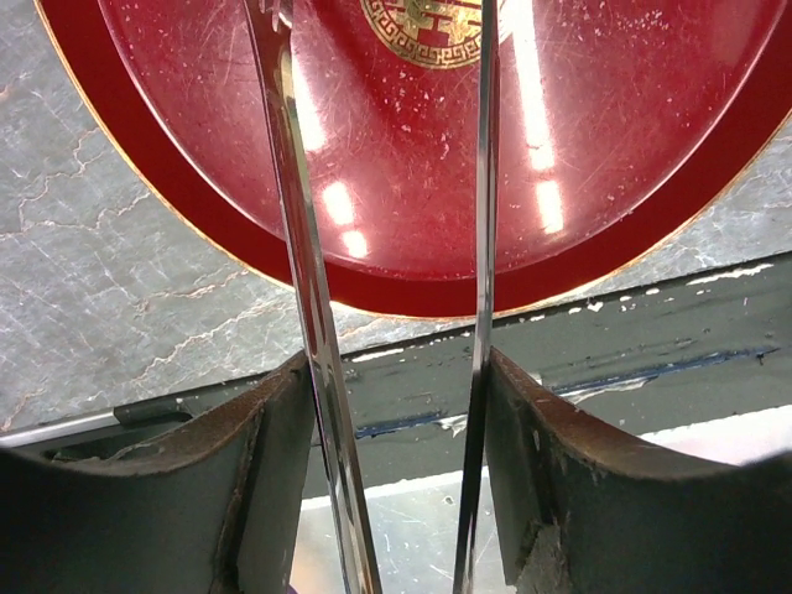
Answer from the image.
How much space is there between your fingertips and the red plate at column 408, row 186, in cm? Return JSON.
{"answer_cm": 11.4}

